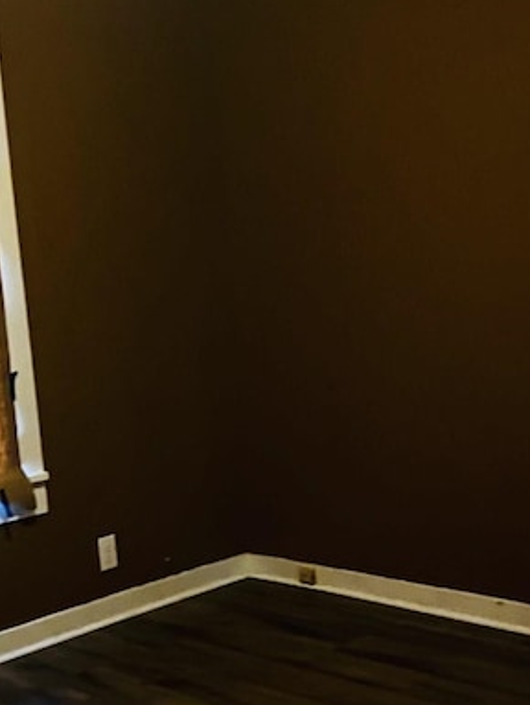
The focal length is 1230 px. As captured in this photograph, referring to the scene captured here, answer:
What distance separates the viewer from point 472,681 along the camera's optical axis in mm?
3418

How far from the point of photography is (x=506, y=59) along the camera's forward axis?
370 centimetres

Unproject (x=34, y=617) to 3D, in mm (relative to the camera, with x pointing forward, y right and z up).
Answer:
(3923, -753, -865)

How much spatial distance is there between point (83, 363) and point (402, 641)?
4.49ft

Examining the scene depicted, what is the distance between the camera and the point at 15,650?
3860 mm

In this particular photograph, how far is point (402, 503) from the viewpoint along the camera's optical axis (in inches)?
162

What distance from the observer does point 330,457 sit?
431 centimetres

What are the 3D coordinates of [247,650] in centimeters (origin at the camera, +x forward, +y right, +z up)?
(379, -5, -93)

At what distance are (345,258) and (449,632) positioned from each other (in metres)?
1.27

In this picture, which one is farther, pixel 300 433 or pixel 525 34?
pixel 300 433

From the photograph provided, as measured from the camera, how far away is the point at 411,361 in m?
4.03

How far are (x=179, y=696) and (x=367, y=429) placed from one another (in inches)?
46.9

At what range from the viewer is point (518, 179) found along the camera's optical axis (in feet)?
12.2

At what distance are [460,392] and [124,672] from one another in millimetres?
1356

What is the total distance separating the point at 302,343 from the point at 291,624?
98 cm

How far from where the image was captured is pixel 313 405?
4334 mm

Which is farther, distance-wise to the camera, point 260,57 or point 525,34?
point 260,57

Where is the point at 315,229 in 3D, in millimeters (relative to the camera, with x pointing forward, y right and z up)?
(4252, 165, 410)

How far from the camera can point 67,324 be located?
13.2 ft

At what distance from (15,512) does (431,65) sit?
6.14 feet
